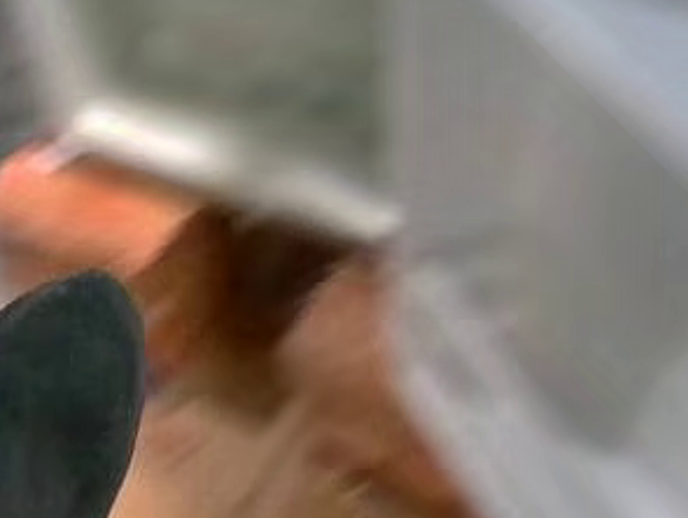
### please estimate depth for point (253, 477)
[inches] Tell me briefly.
Point (253, 477) appears at a camera distance of 34.9 in.

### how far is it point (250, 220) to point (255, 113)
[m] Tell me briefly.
A straight line from point (250, 220) to point (255, 113) would be 0.127 m long.

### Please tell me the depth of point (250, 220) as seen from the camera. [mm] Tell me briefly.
Looking through the camera, point (250, 220) is about 953 mm away.

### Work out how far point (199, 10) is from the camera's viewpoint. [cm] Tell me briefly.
Looking through the camera, point (199, 10) is about 83.0 cm away.

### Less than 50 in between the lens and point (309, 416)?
Yes.

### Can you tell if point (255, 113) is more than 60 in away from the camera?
No.

